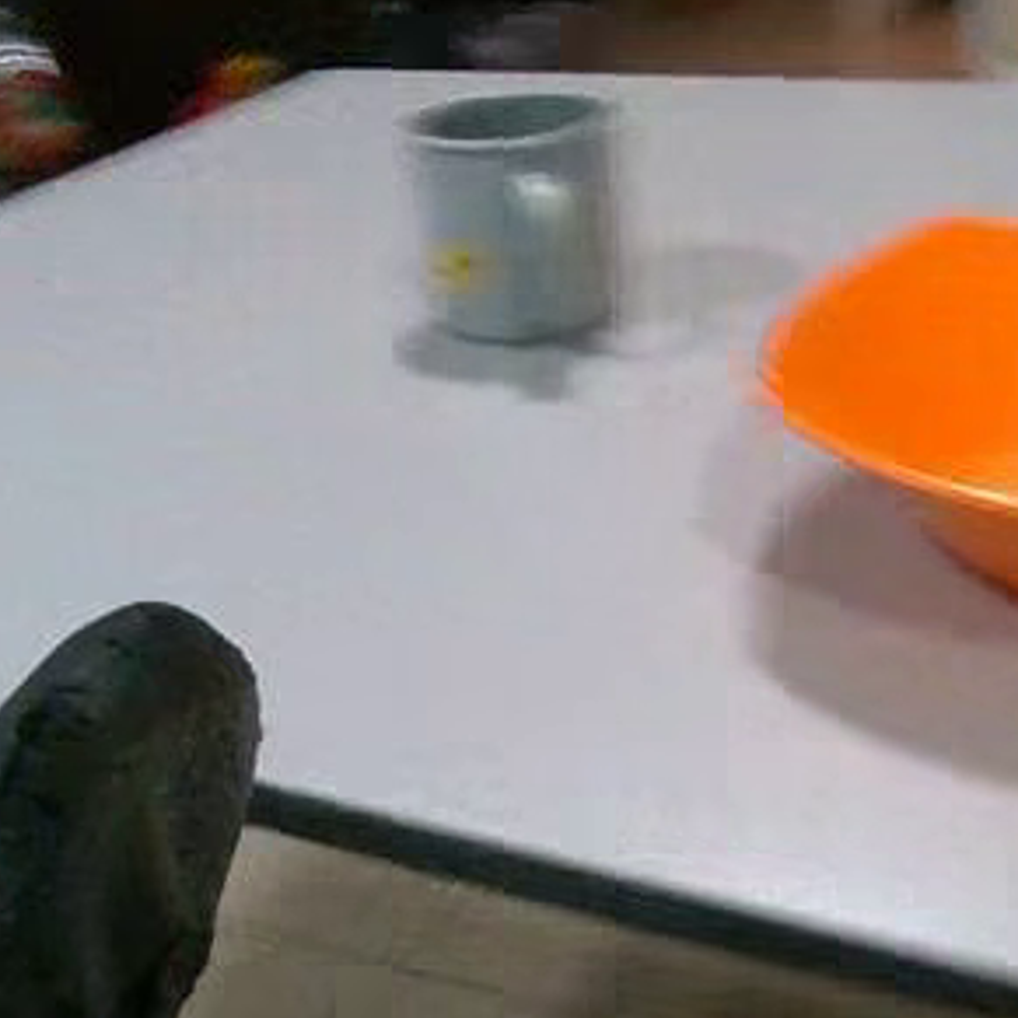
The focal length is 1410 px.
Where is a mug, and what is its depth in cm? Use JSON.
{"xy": [515, 218], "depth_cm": 55.0}
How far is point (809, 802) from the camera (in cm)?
33.4
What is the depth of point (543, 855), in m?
0.33
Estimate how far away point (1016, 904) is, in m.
0.30
